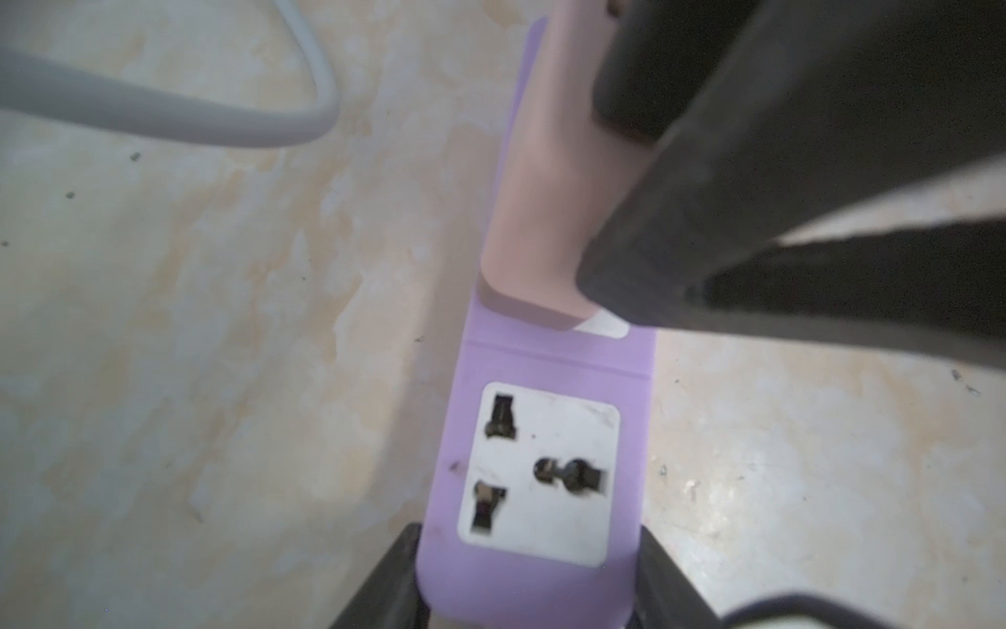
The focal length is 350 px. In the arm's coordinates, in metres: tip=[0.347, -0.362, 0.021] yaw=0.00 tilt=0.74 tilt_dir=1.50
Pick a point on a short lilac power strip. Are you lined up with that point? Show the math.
Short lilac power strip: pixel (560, 584)
Where the gripper would land if it went straight down: (509, 520)
Gap right in the image ≈ 0.008 m
Gap up in the image ≈ -0.004 m
Image right, in the arm's axes = (cos(yaw), sin(yaw)) = (cos(0.00), sin(0.00)) = (1.000, 0.000)
Image up, in the arm's axes = (-sin(yaw), cos(yaw)) = (0.000, 1.000)
Move = gap right × image right + gap up × image up = 0.008 × (1.000, 0.000) + (-0.004) × (0.000, 1.000) = (0.008, -0.004) m
Target = tip + move = (0.347, -0.362) + (0.008, -0.004) = (0.355, -0.366) m
Distance to move = √(0.008² + (-0.004)²) = 0.009 m
Lined up (within 0.02 m)? 0.009 < 0.02, so yes
